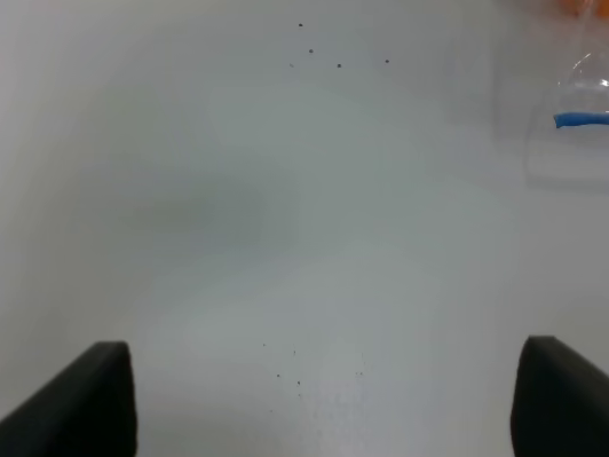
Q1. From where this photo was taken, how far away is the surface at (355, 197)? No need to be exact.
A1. 17 inches

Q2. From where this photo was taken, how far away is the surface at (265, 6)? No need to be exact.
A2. 20 inches

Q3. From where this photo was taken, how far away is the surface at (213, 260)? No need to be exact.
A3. 16 inches

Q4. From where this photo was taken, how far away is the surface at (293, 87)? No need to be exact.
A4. 19 inches

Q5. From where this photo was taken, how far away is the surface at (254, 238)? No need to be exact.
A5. 16 inches

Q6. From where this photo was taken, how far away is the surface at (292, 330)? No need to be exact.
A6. 15 inches

